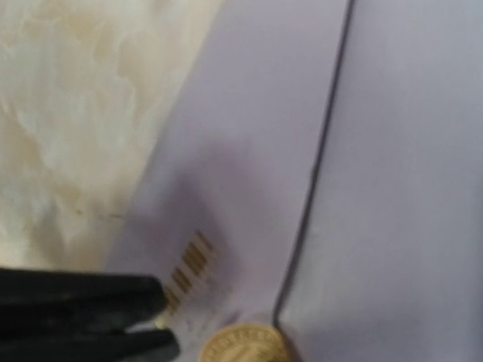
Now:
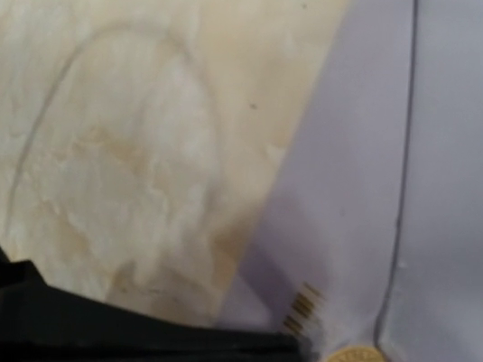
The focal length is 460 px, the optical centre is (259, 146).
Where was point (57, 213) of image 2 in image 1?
[5, 112]
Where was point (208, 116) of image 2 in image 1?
out of view
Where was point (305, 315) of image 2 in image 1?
moved
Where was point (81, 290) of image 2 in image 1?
[31, 209]
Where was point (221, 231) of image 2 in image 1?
[209, 136]
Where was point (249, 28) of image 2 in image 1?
out of view
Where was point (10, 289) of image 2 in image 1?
out of view
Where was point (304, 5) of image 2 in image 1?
out of view
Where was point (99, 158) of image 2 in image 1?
[54, 38]
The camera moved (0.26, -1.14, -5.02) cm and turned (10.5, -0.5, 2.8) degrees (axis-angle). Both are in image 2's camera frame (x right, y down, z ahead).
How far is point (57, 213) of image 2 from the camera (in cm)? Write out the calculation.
In image 1: (5, 112)
Lens distortion: too large to triangulate
Depth by eye ≈ 21.9 cm
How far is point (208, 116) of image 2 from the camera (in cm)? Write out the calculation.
In image 1: out of view, so can't triangulate
Depth by eye ≈ 16.4 cm
